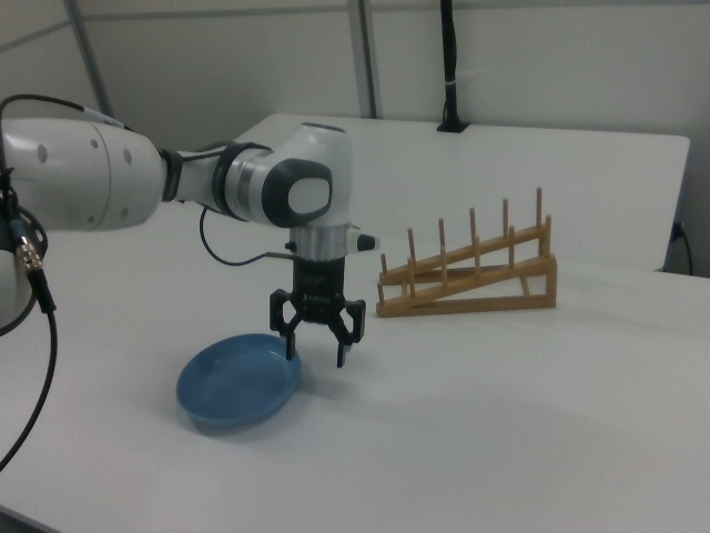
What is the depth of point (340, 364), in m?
0.99
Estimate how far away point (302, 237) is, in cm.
91.9
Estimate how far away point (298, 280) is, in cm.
94.9
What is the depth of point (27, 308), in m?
0.56
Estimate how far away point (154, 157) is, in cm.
68.6
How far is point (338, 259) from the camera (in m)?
0.97
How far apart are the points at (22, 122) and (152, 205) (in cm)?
14.2
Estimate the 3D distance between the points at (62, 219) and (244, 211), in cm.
26.7
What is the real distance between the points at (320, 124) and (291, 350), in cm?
34.2
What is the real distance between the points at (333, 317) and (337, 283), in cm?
5.3
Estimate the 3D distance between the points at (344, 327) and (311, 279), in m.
0.10
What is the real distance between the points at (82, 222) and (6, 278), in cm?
12.7
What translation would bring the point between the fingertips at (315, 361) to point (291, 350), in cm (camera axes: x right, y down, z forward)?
-3.7, -1.7, -0.1
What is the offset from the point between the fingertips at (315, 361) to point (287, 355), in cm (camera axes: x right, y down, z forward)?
-4.2, -0.9, -0.2
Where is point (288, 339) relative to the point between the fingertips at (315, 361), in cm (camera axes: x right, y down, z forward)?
-3.9, -3.5, -1.1
